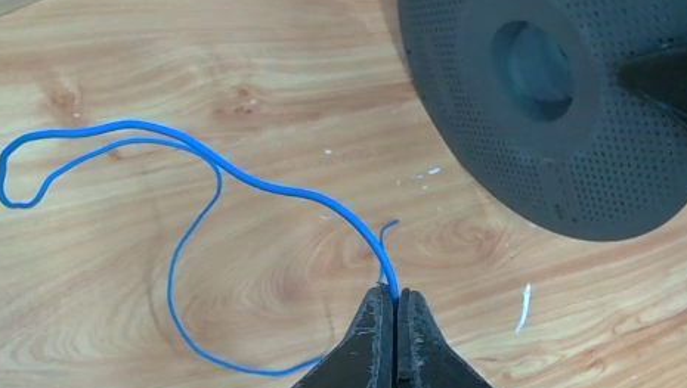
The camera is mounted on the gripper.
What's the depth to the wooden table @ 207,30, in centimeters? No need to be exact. 38 cm.
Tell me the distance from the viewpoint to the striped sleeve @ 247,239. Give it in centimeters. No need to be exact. Striped sleeve not visible.
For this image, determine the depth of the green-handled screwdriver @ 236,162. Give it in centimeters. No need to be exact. Not in frame.
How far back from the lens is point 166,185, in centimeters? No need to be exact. 35 cm.
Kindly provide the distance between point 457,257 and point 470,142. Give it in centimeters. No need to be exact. 7 cm.
